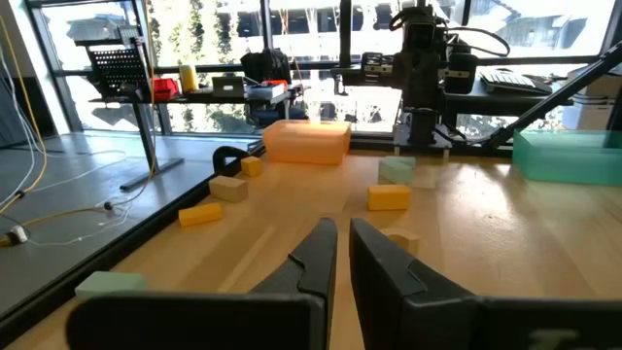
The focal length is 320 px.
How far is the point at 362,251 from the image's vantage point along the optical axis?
8.2cm

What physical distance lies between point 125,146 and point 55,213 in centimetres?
185.3

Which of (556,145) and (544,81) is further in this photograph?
(544,81)

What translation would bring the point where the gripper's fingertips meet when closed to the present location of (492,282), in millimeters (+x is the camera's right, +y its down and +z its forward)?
(178, 90, 220)

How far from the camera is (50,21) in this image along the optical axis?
3.604 meters

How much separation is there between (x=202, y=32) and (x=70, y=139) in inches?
114.11

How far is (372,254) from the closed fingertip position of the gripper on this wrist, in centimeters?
3.4

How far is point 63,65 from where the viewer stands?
12.613 ft

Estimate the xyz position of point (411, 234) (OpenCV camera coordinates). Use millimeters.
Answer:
(116, 67, 374)

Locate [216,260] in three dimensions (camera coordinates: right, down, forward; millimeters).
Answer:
(-120, 100, 386)

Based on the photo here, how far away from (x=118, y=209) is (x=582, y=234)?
109.20 inches

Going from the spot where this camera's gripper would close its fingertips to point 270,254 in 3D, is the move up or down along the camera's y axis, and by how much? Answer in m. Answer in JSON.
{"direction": "down", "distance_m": 0.075}

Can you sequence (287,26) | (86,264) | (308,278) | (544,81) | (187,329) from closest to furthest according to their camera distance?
(187,329), (308,278), (86,264), (544,81), (287,26)

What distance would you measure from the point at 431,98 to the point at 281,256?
0.482 meters

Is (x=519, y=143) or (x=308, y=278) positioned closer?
(x=308, y=278)

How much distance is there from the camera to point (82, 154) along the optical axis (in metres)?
3.870

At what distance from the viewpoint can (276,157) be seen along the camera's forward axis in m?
0.713

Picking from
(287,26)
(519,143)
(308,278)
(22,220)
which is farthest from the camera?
(287,26)

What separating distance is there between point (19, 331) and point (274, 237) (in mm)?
267

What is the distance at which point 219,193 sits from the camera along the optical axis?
0.545 m

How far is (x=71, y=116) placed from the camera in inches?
170.03

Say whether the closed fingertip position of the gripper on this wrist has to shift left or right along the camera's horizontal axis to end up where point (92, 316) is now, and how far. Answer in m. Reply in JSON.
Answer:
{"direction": "left", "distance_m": 0.035}

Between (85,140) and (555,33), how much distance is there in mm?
5473

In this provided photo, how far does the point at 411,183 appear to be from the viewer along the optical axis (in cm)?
58.2

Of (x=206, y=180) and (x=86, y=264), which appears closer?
(x=86, y=264)

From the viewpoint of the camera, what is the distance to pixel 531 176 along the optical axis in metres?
0.582

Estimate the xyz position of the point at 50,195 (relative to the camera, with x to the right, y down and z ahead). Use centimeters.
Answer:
(-229.1, 14.9, 270.5)
